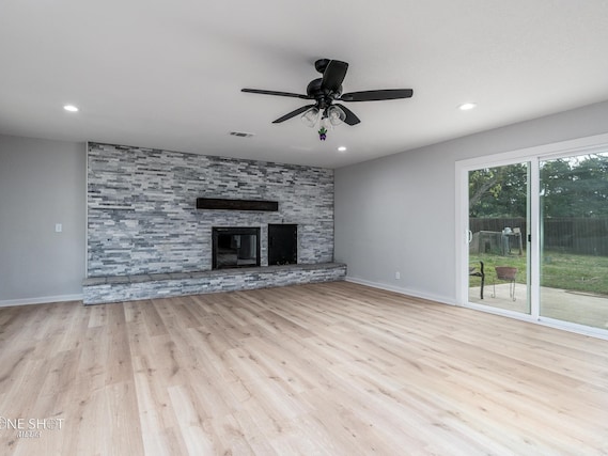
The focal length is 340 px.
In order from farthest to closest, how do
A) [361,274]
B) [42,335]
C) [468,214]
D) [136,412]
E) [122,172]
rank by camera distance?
[361,274], [122,172], [468,214], [42,335], [136,412]

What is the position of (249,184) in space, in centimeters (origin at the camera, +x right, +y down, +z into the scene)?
(-105, -85, 660)

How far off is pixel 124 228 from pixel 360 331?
4179 millimetres

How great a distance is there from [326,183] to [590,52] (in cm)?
535

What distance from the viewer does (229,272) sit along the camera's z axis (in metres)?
6.02

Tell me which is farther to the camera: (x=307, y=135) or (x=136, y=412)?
(x=307, y=135)

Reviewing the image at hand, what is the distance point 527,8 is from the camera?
192cm

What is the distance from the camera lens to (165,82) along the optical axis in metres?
3.07

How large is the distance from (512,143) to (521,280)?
1.72m

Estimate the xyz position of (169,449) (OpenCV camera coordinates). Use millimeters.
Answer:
(-681, 1125, 1743)

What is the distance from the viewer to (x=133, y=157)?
563 centimetres

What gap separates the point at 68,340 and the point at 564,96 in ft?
17.9

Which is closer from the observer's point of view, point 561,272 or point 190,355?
point 190,355

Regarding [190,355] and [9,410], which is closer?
[9,410]

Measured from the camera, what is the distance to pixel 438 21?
208 centimetres

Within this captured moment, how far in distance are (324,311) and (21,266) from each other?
175 inches

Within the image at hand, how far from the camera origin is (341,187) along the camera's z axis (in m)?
7.30

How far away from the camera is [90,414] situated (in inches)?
82.1

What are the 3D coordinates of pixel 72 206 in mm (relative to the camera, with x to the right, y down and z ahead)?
(-3569, -330, 5364)

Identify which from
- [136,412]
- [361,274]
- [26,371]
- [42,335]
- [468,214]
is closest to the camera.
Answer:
[136,412]

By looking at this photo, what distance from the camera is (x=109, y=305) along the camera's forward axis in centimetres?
493

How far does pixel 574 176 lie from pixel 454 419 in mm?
3171

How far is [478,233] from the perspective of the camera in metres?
4.59
